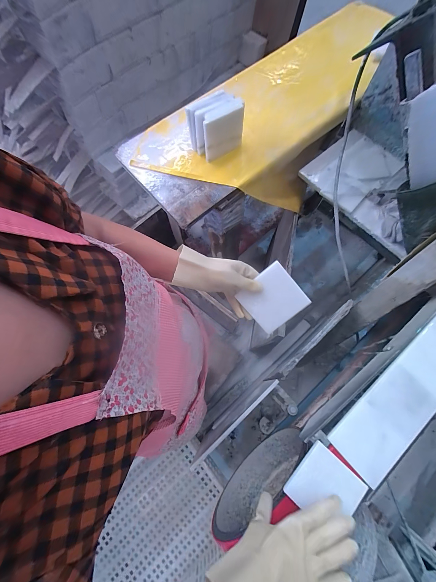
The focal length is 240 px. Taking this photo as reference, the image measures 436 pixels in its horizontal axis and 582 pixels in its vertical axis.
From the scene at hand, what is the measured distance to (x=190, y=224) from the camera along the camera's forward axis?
0.56 m

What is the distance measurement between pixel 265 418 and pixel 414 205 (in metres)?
1.00

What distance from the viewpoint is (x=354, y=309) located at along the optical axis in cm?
70.1

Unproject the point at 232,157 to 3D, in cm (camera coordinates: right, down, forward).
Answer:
(3.8, -34.6, 61.5)

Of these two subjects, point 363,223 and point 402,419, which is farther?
point 363,223

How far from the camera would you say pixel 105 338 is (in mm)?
196

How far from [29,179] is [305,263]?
1439 millimetres

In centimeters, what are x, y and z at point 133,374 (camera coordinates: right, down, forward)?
(-7.5, 7.5, 21.0)

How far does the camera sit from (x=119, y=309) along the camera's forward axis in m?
0.23

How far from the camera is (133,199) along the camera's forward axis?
45.15 inches

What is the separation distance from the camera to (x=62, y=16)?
655 mm

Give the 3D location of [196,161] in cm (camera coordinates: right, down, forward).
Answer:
(-5.6, -33.1, 60.8)

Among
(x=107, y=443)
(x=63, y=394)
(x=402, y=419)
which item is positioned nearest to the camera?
(x=63, y=394)

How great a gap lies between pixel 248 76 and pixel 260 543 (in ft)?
3.45

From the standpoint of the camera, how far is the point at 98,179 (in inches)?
44.29

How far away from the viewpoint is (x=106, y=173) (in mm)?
1053

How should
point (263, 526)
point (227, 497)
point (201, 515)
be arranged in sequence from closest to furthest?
point (263, 526), point (227, 497), point (201, 515)

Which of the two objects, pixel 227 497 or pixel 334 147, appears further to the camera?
pixel 334 147

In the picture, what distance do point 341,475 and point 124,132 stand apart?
53.09 inches

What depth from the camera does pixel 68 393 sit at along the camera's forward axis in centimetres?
16.2

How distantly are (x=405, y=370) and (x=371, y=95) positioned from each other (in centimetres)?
73.5

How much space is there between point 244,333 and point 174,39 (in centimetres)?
129.4

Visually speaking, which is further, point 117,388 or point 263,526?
point 263,526
